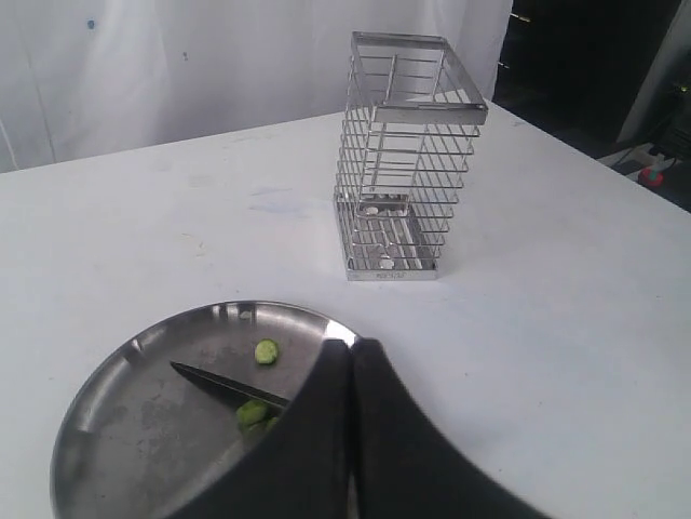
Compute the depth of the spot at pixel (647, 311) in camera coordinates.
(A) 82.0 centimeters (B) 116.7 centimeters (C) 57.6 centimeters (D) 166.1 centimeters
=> (C) 57.6 centimeters
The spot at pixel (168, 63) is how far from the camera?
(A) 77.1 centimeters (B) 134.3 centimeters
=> (A) 77.1 centimeters
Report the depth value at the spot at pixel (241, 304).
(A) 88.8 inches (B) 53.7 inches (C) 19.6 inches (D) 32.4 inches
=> (C) 19.6 inches
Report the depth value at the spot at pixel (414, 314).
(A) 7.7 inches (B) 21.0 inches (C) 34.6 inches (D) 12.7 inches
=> (B) 21.0 inches
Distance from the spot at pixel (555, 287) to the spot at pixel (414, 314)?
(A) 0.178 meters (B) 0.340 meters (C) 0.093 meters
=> (A) 0.178 meters
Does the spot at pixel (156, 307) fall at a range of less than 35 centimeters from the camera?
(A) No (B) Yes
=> (A) No
